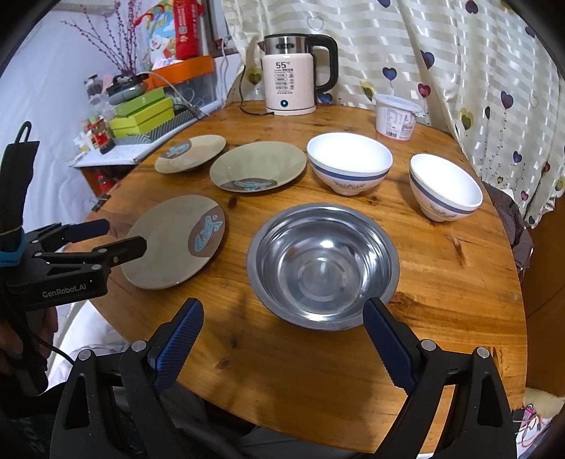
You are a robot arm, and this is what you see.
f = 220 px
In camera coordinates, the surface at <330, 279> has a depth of 20.5 centimeters.
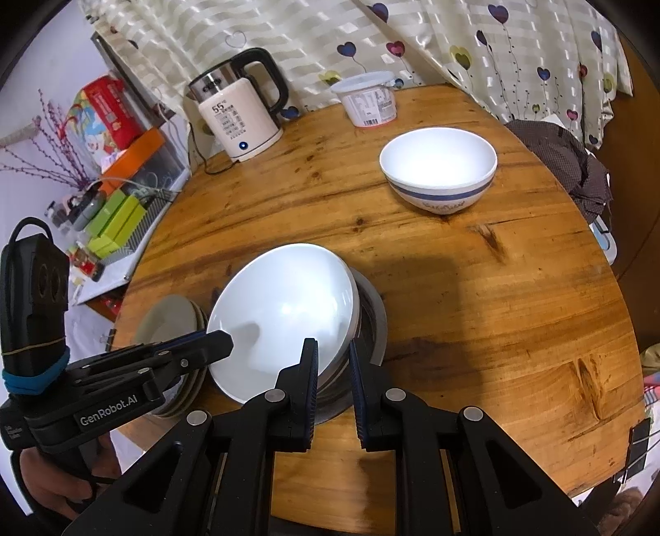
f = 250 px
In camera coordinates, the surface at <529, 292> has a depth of 16.0 centimeters.
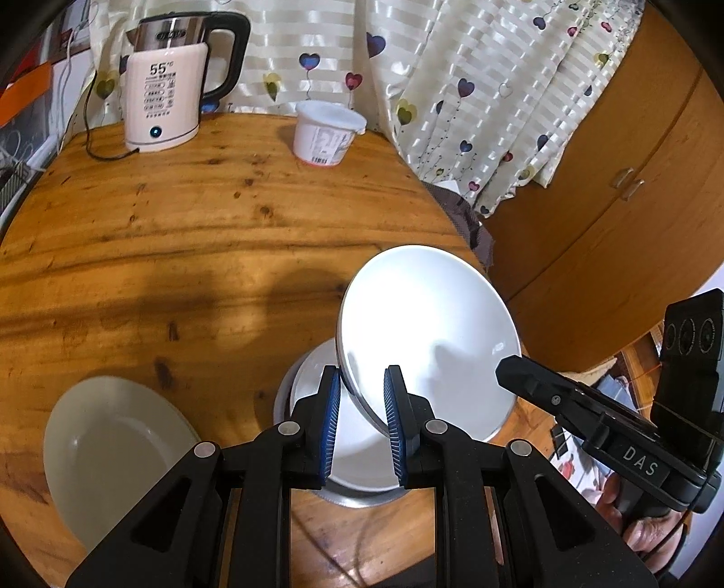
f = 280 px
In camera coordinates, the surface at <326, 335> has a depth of 26.2 centimeters.
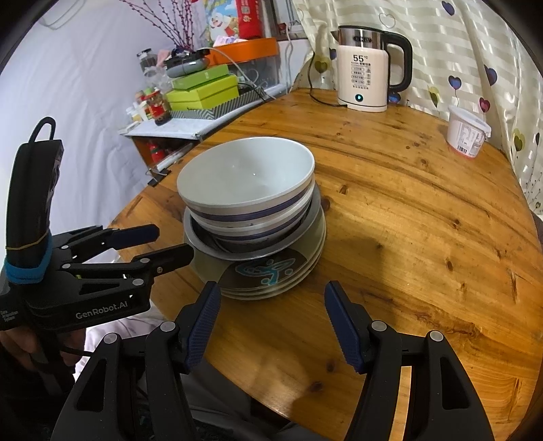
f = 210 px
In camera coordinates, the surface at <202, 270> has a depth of 18.6 centimeters.
